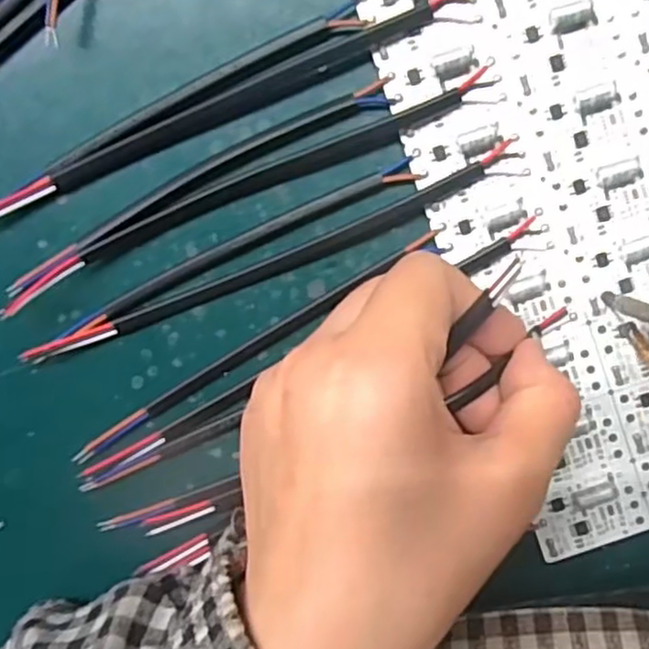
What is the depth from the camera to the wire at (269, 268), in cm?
23.1
